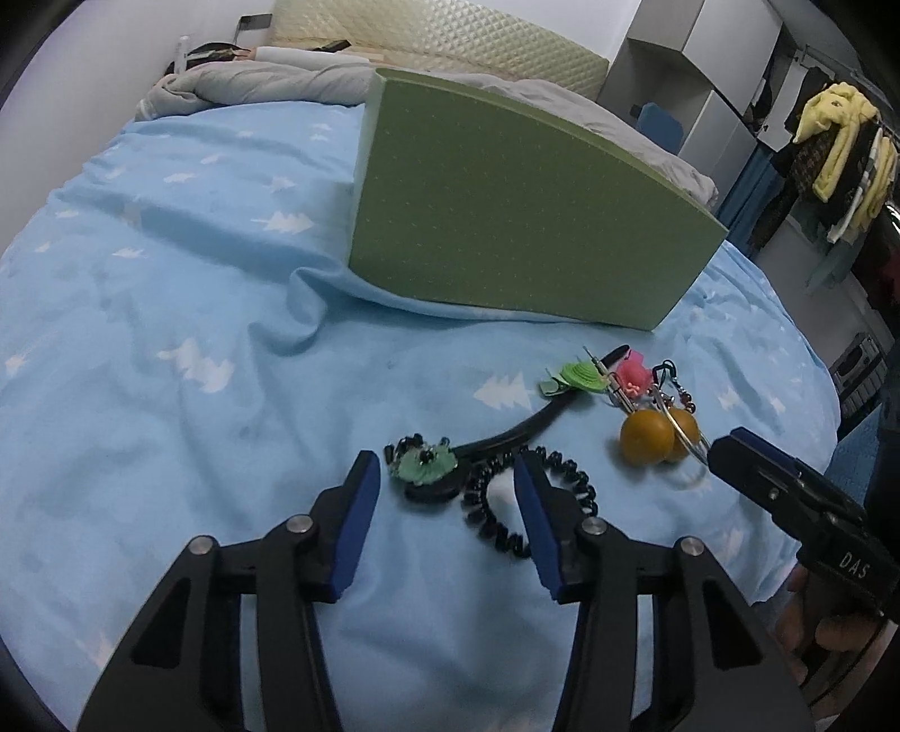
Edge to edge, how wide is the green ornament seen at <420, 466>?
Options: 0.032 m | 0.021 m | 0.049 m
0.021 m
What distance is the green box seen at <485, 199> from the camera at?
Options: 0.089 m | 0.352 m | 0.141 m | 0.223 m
0.141 m
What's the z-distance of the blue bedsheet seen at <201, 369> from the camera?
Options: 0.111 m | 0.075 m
0.111 m
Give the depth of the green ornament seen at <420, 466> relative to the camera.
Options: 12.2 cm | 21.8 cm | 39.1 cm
12.2 cm
